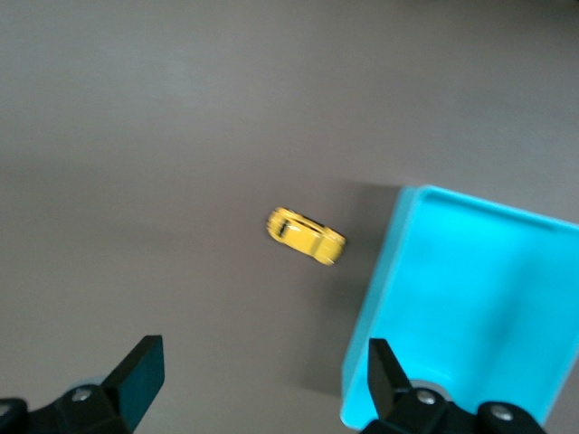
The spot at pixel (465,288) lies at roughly 51cm from the camera.
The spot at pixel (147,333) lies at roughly 54cm from the camera.
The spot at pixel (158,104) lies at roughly 48cm from the camera.
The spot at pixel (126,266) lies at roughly 53cm from the camera.
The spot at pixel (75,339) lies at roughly 55cm from the camera.
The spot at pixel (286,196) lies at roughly 50cm from the camera.
